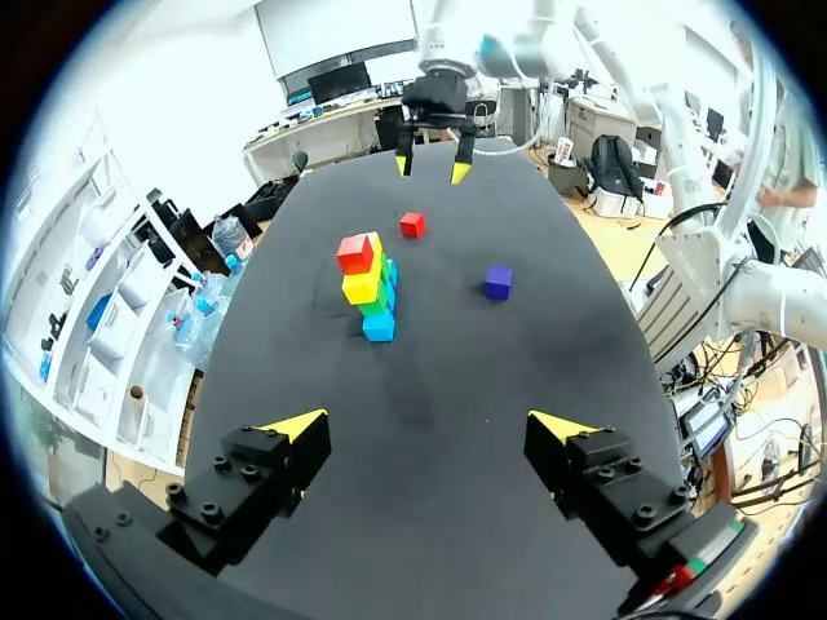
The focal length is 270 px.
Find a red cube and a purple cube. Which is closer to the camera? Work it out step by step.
Red cube: pixel (354, 255), depth ≈ 26.7 cm
Purple cube: pixel (498, 283), depth ≈ 33.0 cm
Depths: 26.7 < 33.0
Answer: red cube
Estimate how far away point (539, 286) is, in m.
0.36
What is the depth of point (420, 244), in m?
0.44
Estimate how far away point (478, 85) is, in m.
1.46
